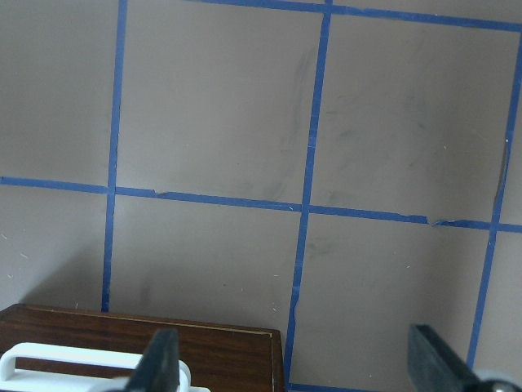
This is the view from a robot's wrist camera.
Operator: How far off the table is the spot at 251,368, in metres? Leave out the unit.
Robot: 0.10
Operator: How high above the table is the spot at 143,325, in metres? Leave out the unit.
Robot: 0.03
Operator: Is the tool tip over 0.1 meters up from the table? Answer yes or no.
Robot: yes
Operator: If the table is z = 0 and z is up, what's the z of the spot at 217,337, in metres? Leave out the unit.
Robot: 0.04
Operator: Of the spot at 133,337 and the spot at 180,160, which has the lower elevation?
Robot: spot at 180,160
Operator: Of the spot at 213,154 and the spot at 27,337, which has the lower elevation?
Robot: spot at 213,154
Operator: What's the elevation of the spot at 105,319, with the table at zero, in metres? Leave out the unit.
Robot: 0.02
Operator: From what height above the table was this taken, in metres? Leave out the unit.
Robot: 0.47
